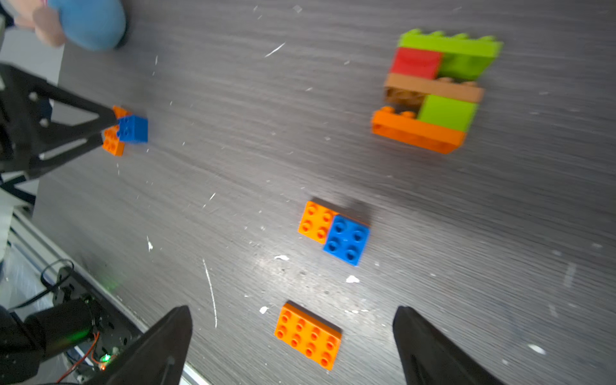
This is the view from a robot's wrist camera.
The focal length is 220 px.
From the tips of the fingers, how far is it to the blue brick at (347,237)? (in centimeters) Answer: 9.7
In this wrist-cam shot, is the orange oblong brick at (401,127) on the left or the right side of the fingers? Answer: right
Compute the depth of the orange oblong brick at (401,127) in camera coordinates. (in centimeters) Answer: 16.6
Looking through the gripper camera, what's the vertical distance between the gripper's aim line and the orange oblong brick at (401,127)? (in centimeters) Use signs: + is up. Answer: 5.6
